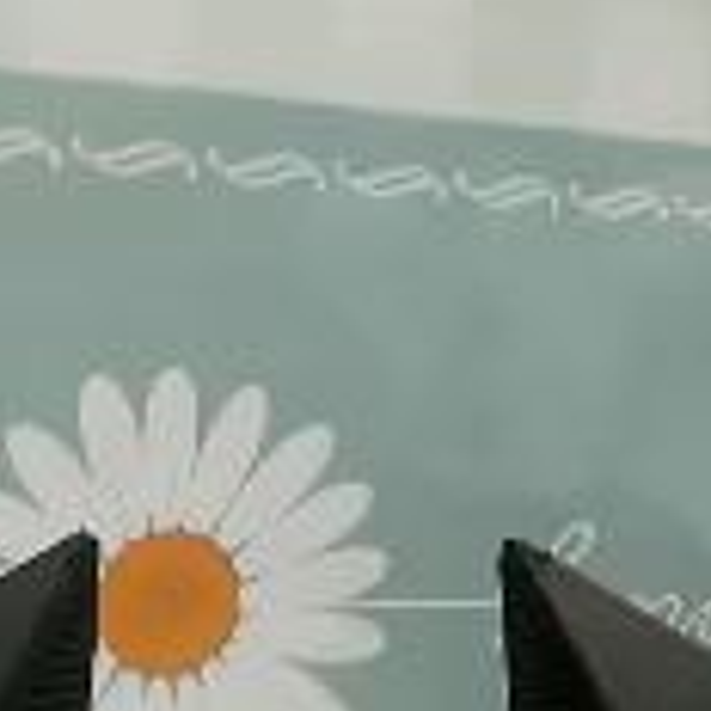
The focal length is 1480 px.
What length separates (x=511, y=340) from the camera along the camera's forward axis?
0.405 meters

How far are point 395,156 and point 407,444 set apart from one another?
77mm

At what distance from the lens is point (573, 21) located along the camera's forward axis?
0.409m

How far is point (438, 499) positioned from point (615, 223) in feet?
0.306

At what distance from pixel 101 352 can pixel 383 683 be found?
0.117 m

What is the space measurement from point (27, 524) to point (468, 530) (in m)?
0.120

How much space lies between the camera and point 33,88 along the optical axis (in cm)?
35.5

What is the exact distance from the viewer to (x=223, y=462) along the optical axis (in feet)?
1.231

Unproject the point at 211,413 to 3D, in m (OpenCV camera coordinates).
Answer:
(-0.037, 0.015, 0.374)

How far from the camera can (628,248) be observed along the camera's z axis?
0.418 metres

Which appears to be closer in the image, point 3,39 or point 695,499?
point 3,39

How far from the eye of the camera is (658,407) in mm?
423

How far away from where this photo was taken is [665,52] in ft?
1.379

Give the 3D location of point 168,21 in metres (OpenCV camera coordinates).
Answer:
(-0.047, -0.083, 0.367)

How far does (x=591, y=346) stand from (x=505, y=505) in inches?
2.02

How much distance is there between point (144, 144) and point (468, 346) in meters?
0.103

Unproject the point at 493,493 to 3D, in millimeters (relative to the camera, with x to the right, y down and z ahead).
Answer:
(38, 38, 404)

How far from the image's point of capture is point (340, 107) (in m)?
0.385

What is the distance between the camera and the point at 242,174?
37.5 cm
